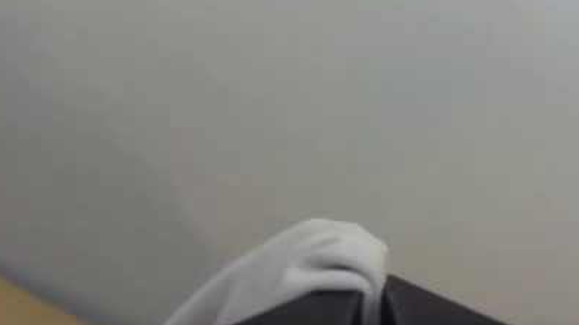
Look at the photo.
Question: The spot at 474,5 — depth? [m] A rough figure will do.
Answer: About 0.47 m.

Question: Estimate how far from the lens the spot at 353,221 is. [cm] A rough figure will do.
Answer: About 58 cm.

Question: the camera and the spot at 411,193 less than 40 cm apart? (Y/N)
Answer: N.

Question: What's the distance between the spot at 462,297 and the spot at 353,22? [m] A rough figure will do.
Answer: About 0.41 m.

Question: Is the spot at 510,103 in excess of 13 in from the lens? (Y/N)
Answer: Y.

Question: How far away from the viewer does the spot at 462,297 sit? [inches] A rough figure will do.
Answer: About 26 in.

